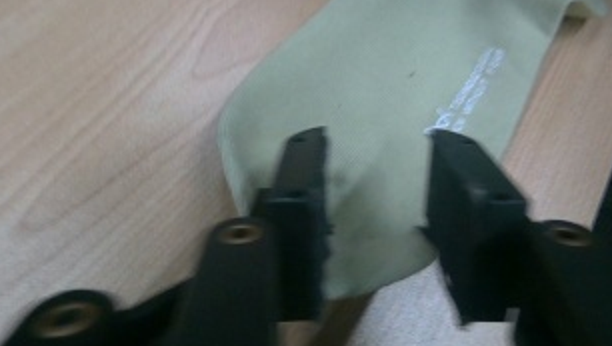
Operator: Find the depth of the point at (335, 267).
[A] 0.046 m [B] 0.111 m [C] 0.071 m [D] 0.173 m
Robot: [B]
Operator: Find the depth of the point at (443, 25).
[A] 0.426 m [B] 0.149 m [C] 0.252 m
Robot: [B]
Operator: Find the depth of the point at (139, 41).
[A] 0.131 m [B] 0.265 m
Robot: [A]
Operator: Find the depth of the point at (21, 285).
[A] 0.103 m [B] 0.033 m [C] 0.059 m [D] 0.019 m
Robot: [A]
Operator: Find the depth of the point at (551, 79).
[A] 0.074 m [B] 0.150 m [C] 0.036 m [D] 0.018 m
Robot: [B]
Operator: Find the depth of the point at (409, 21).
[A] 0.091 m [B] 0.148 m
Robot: [B]
